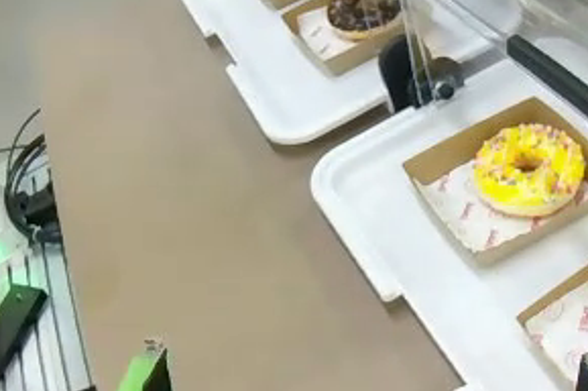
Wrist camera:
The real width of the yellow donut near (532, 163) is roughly 9.2cm.
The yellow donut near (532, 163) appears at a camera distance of 61.8cm.
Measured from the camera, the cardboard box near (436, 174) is 65.6cm away.
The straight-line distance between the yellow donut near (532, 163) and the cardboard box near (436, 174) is 8.7cm.
